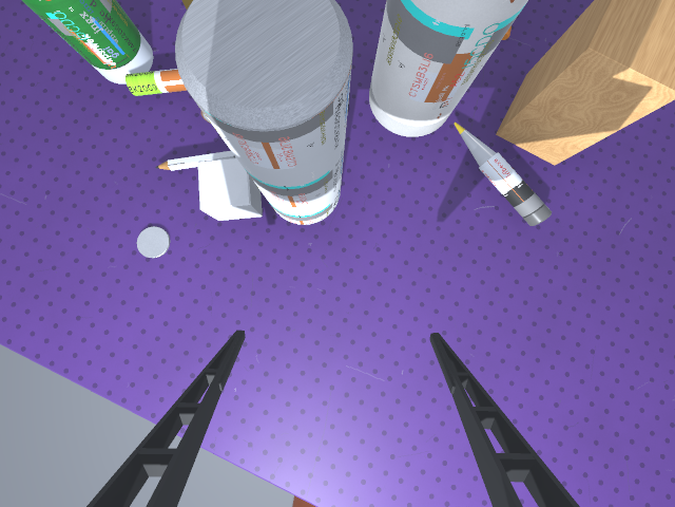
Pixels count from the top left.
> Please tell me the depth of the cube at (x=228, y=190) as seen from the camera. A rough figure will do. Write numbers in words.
seven inches
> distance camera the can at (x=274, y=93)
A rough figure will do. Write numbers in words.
three inches
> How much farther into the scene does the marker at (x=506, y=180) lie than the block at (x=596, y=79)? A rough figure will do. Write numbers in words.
two inches
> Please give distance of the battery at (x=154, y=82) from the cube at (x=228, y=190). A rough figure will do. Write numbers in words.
four inches
